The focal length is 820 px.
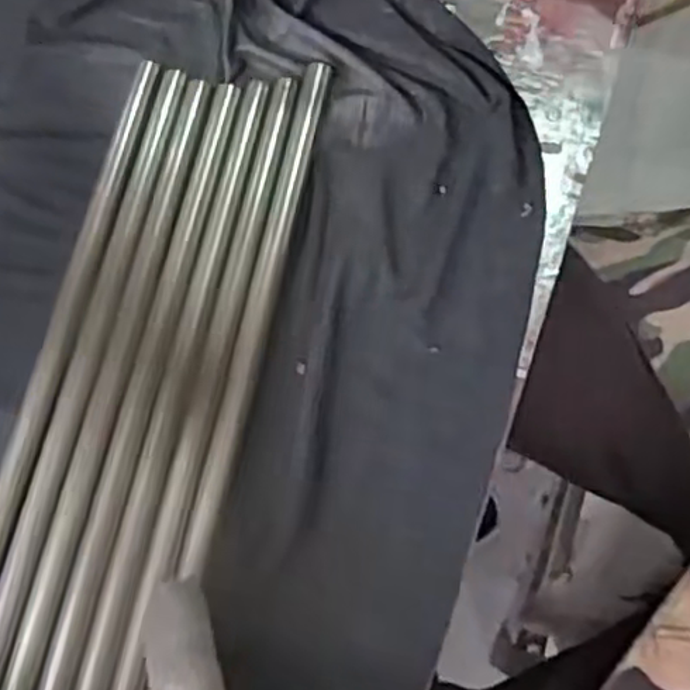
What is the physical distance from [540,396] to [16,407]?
0.28m

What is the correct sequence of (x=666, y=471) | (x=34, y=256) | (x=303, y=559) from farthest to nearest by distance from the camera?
(x=666, y=471)
(x=34, y=256)
(x=303, y=559)

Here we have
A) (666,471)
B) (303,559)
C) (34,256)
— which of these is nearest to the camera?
(303,559)

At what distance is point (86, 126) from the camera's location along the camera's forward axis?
40.1 cm

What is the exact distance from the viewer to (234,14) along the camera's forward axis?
16.24 inches

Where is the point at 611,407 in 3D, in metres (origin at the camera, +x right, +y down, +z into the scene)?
(0.145, 0.031, 0.488)

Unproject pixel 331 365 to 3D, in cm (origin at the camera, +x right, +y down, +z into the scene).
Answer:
(-0.7, 0.8, 38.0)

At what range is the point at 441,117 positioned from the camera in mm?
408

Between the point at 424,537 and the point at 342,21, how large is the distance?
0.26m

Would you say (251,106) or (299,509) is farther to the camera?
(251,106)

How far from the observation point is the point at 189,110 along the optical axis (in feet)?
1.31

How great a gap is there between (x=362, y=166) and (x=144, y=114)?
0.378 ft

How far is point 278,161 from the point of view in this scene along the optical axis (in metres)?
0.40

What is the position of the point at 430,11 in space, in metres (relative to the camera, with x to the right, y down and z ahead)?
(0.045, -0.177, 0.421)

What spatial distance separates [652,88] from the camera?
1.24 metres

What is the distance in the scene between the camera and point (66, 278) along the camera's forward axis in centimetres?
38.6

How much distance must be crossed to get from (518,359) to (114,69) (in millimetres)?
249

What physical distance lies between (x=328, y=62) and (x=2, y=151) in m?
0.17

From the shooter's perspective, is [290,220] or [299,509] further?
[290,220]

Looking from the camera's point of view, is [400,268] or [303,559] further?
[400,268]

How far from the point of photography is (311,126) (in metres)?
0.40

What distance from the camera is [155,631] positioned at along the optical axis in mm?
323

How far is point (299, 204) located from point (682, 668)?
0.30 metres
